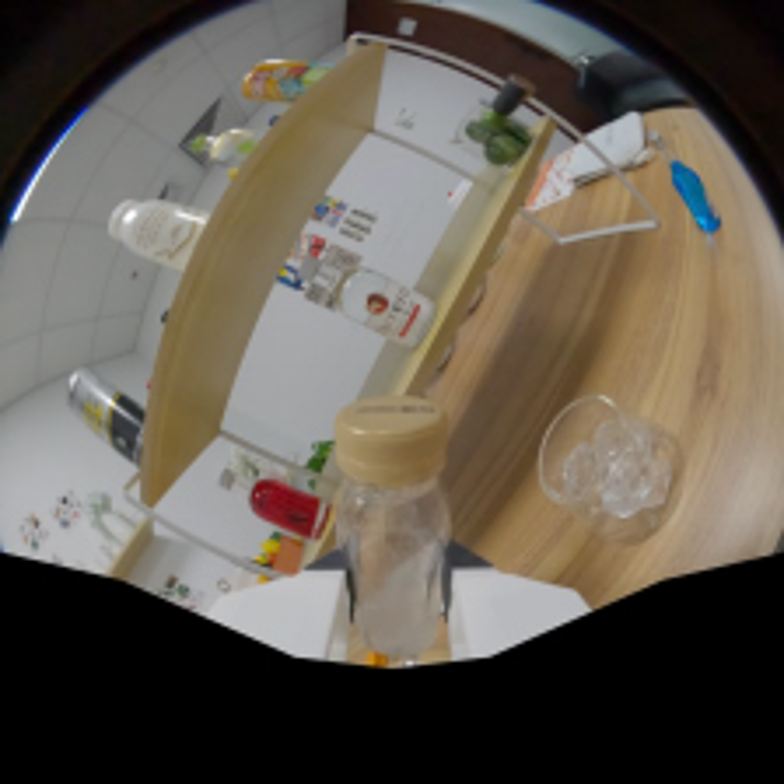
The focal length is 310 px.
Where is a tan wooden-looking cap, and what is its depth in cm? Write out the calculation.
Position in the image: (397, 439)
Opposite edges: (337, 441), (446, 441)
Apparent span = 446 − 337 = 109 px
True span ≈ 2.8 cm
Distance from the camera = focal length × true span / apparent span = 310 × 2.8 / 109 = 8.0 cm
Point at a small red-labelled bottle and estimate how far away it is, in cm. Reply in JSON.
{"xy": [292, 509], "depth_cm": 23.0}
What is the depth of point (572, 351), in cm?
27.9
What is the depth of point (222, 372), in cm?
30.7
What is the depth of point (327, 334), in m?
1.975
